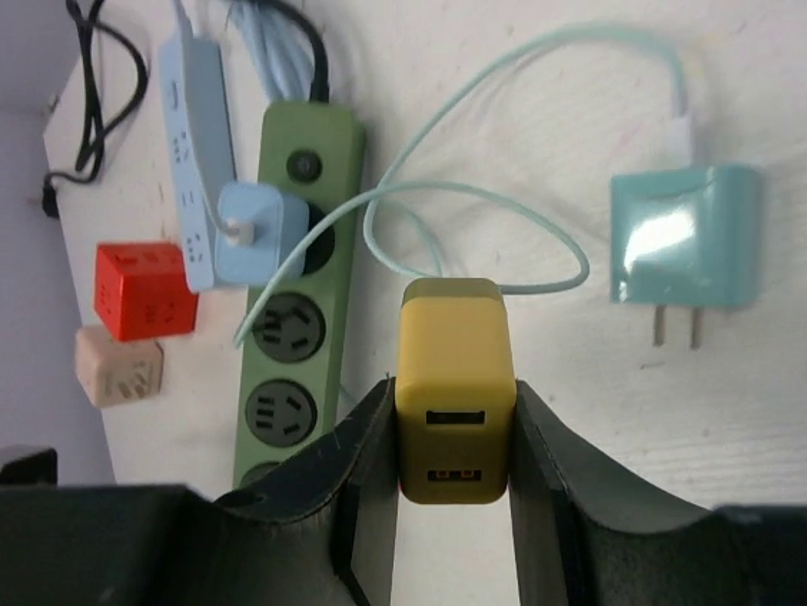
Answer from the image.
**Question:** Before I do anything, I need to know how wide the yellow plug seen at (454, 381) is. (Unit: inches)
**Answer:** Something like 1.0 in.

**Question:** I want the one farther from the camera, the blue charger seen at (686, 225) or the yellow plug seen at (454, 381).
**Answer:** The blue charger is the farther one.

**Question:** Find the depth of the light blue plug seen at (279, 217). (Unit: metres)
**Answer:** That's 0.242 m.

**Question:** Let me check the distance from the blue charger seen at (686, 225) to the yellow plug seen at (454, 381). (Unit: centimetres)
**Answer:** The distance is about 9.5 cm.

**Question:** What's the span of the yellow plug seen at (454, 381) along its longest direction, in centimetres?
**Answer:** close to 5.4 cm

